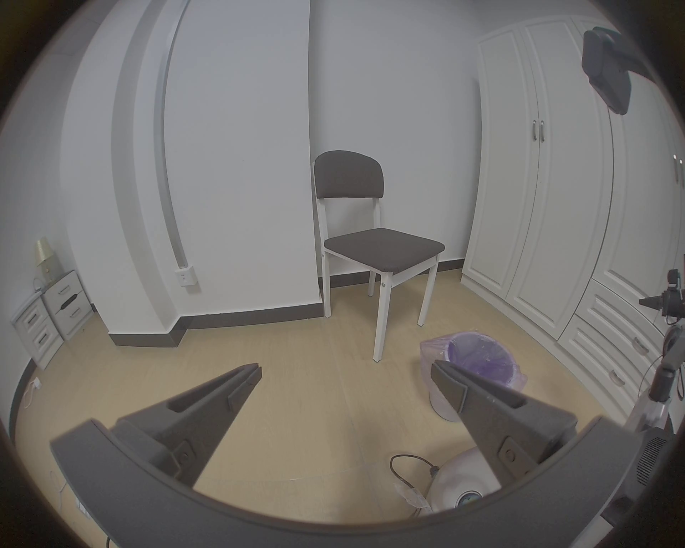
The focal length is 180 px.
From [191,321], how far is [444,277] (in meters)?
1.74

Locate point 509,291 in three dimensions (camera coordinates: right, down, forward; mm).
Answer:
(989, 92, 853)

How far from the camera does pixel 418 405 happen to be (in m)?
0.53

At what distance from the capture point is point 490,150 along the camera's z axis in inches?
30.81

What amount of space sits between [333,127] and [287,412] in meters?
1.31

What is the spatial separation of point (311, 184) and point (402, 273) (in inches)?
20.10

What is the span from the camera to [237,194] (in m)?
0.65

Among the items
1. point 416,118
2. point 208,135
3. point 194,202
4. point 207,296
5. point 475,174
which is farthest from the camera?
point 475,174

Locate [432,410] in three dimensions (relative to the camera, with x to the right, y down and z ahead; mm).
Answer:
(309, 462, 505)

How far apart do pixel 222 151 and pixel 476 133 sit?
5.392ft

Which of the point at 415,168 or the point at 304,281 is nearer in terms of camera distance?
the point at 304,281

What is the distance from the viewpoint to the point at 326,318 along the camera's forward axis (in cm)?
97.4

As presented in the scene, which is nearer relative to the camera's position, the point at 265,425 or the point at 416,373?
the point at 265,425

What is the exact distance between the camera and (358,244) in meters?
0.68

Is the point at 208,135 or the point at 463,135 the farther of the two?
the point at 463,135

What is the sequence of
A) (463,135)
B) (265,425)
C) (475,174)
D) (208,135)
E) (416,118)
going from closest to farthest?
(265,425)
(208,135)
(416,118)
(463,135)
(475,174)

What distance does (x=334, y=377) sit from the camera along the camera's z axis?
0.66 meters

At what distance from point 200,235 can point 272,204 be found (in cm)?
35.4

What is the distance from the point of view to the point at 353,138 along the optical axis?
88.1 centimetres

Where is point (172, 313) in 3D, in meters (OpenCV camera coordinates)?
(-0.883, 0.199, 0.745)

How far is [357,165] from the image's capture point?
754 mm

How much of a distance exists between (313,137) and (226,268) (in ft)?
2.61

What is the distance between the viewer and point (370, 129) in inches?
34.39
